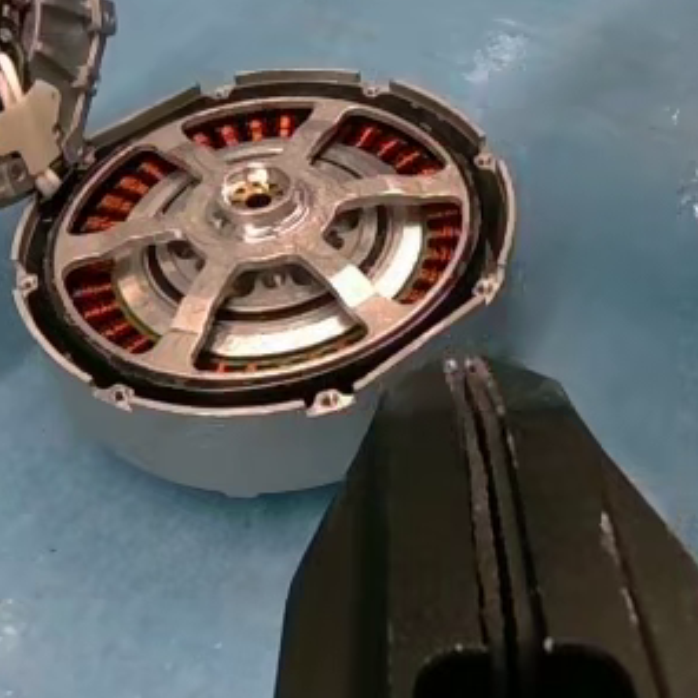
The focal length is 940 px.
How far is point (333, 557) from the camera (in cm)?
7.3
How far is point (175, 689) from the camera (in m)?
0.15
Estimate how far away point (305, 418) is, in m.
0.15
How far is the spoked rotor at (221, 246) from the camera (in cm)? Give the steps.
Real span ≈ 7.7 cm
Endpoints: (50, 276), (477, 203)
Span in pixels = √((477 − 50)² + (276 − 203)²) = 433 px
Distance = focal length × real span / span in pixels = 940 × 7.7 / 433 = 16.7 cm
